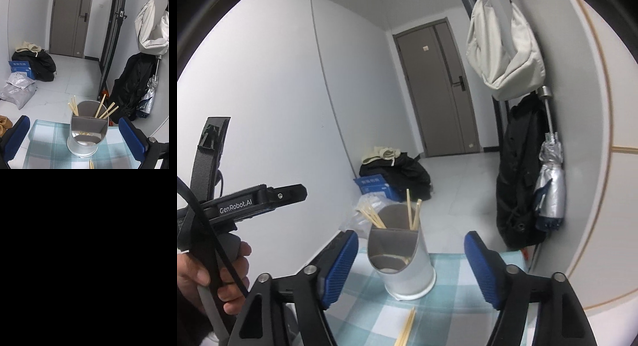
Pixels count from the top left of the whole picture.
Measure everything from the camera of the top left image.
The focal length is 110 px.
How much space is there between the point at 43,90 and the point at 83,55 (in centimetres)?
158.0

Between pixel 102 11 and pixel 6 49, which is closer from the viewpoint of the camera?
pixel 6 49

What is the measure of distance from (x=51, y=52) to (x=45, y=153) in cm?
253.0

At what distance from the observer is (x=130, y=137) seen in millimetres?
79

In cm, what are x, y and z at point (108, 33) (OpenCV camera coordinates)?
(50.9, -102.6, 191.6)

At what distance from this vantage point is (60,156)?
0.30 m

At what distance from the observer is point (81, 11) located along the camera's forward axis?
6.362ft

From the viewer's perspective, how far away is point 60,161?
0.920 ft

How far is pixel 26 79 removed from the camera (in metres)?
1.09

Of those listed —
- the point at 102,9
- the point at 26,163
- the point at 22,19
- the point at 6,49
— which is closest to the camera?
the point at 26,163

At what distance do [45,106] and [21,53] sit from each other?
2.324 feet

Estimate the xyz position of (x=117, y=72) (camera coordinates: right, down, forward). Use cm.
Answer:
(36.6, -13.4, 114.3)

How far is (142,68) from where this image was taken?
0.46 metres

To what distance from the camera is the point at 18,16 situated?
0.95 meters

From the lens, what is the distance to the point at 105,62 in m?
2.12

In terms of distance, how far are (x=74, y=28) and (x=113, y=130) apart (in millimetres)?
2301

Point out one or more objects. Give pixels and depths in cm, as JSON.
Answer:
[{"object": "blue box", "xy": [21, 69], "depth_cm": 110.6}, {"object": "black coat", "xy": [133, 87], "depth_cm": 48.8}, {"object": "silver utensil holder", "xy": [87, 132], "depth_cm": 31.3}, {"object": "blue checked cloth", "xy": [56, 163], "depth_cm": 27.2}]

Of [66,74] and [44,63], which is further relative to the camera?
[66,74]
